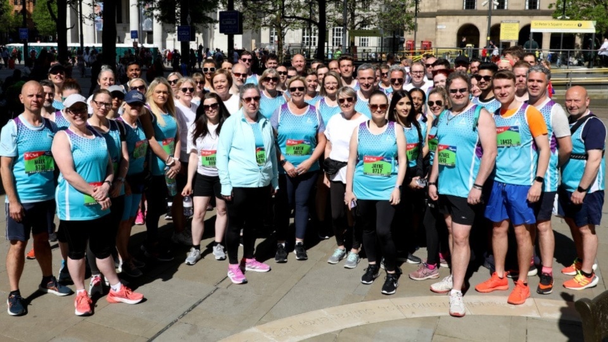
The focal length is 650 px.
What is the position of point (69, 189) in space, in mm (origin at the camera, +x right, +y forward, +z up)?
(-1918, 5320, -153)

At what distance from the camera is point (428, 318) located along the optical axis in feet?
18.2

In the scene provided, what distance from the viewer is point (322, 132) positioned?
7117mm

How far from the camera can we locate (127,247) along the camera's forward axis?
682cm

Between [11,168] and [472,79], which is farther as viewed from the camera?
[472,79]

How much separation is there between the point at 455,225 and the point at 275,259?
2235mm

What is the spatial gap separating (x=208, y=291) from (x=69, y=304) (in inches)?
49.2

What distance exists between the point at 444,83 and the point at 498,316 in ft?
12.2

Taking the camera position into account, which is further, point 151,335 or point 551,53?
point 551,53

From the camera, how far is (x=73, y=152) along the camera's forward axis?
529cm

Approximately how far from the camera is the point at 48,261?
6.00m

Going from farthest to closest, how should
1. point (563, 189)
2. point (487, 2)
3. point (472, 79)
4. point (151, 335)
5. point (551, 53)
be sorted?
point (487, 2) > point (551, 53) > point (472, 79) > point (563, 189) > point (151, 335)

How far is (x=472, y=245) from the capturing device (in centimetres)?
711

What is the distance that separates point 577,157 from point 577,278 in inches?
46.9

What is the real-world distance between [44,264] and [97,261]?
0.65m

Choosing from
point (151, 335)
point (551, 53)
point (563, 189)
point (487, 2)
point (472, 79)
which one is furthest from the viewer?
point (487, 2)

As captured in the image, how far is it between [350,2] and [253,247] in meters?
39.6

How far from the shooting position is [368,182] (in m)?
6.10

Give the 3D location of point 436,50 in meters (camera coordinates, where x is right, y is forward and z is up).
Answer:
(6.96, 34.03, 6.29)

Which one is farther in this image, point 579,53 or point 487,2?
point 487,2

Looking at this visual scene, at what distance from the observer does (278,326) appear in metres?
5.43

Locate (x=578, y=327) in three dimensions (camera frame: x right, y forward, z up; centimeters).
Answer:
(227, 537, -130)

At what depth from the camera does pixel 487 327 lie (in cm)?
540
